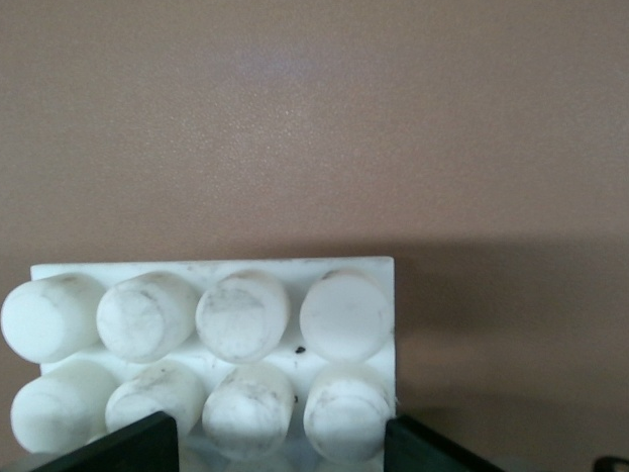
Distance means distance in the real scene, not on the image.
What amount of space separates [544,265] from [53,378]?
0.561 ft

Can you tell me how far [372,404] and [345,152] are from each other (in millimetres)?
85

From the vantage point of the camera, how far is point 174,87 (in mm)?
150

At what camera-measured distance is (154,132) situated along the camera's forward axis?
0.498 ft

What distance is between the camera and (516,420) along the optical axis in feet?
0.463

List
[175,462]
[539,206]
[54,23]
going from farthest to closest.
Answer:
[54,23]
[539,206]
[175,462]

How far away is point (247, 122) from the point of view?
0.481 ft

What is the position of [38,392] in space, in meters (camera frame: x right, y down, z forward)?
(-0.088, 0.050, 0.124)

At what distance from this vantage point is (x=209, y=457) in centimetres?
13.0

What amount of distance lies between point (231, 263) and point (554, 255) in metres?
0.113

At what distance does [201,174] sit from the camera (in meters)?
0.151

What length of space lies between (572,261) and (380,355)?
0.077 metres

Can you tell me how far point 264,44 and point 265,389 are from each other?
120 mm

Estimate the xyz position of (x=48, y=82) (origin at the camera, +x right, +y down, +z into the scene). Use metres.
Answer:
(-0.106, -0.061, 0.155)

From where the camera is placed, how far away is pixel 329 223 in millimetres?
145

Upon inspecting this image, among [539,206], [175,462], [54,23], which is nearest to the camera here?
[175,462]

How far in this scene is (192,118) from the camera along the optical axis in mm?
150

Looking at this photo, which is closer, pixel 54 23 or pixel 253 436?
pixel 253 436

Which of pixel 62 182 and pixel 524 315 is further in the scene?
pixel 62 182

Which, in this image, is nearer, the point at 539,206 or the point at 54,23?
the point at 539,206

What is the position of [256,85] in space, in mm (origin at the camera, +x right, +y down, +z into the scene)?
(-21, -56, 145)

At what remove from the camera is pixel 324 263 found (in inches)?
5.02

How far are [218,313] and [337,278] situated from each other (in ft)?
0.118
